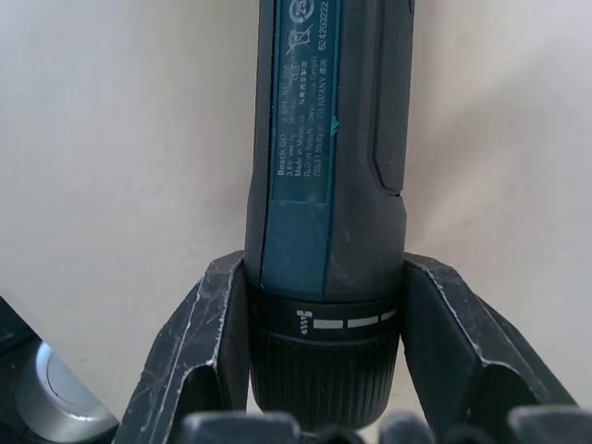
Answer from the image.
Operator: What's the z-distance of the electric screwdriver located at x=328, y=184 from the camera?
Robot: It's roughly 7.1 cm from the lens.
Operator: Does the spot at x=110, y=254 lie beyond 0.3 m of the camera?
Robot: no
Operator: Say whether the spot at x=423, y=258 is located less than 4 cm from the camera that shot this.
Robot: no
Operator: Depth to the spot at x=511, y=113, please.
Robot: I'd estimate 9.9 cm.
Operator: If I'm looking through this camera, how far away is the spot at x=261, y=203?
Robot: About 7.8 cm from the camera.
